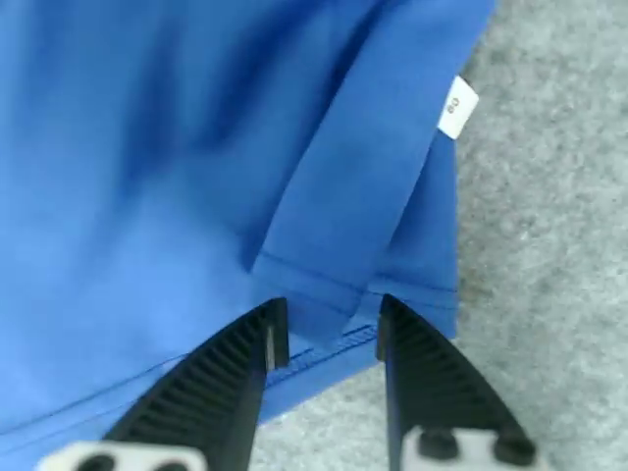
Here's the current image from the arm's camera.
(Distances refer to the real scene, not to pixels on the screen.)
From the spot at (220, 346) to the spot at (353, 291) it is 0.047 meters.
When the spot at (39, 187) and the spot at (613, 378) are compared by distance to the camera, the closer is the spot at (39, 187).
The picture puts the spot at (508, 249) at a depth of 0.154 meters.
